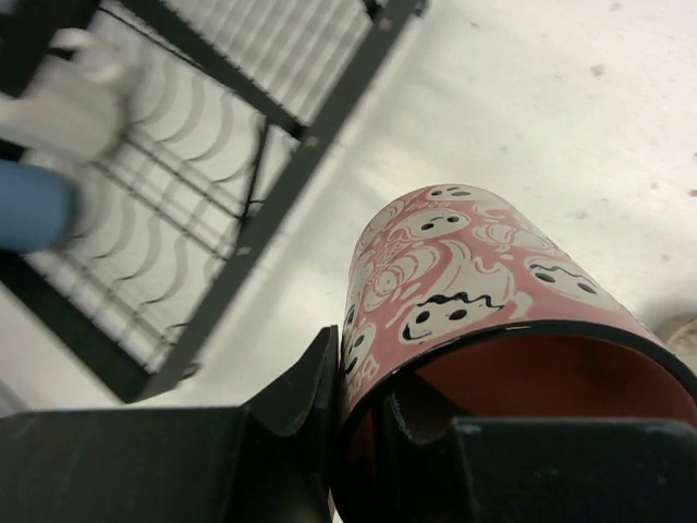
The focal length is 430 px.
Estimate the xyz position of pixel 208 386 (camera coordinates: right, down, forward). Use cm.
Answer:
(-13.4, 10.6, 38.4)

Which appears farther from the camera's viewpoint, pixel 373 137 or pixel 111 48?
pixel 111 48

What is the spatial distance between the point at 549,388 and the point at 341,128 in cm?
25.0

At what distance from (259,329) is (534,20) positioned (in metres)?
0.33

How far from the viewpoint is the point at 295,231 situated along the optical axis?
363 millimetres

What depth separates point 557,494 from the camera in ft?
0.10

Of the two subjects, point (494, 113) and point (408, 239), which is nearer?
point (408, 239)

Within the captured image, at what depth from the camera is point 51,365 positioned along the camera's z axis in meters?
0.44

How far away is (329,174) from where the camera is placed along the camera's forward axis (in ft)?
1.17

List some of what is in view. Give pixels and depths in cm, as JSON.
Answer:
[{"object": "pink ghost-patterned mug", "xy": [468, 272], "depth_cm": 10.4}]

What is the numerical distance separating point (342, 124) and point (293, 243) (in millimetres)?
105

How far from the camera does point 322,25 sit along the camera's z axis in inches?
14.04

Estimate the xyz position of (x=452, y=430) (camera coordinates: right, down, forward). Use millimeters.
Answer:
(8, 13, 34)

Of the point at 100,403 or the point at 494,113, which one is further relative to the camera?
the point at 100,403

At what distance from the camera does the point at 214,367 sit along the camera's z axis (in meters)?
0.38

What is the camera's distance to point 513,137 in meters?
0.32

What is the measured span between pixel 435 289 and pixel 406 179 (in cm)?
24.8

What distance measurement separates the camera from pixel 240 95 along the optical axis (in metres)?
0.22
